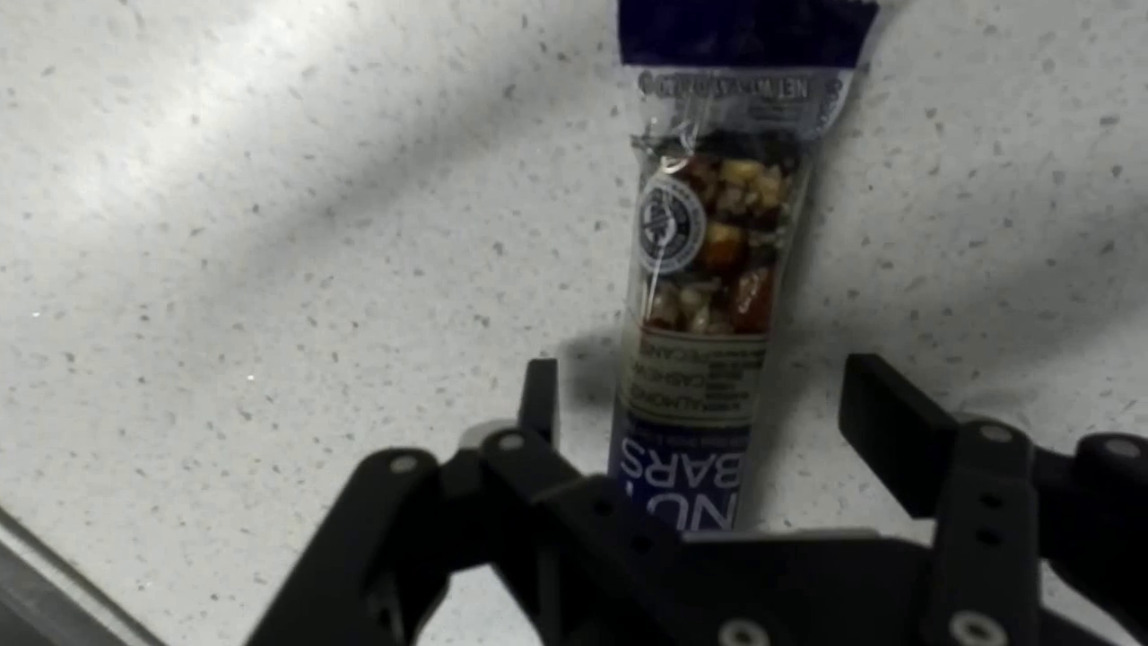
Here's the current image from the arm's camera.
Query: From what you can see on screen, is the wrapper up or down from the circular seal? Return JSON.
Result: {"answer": "up"}
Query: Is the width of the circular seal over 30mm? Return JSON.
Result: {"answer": false}
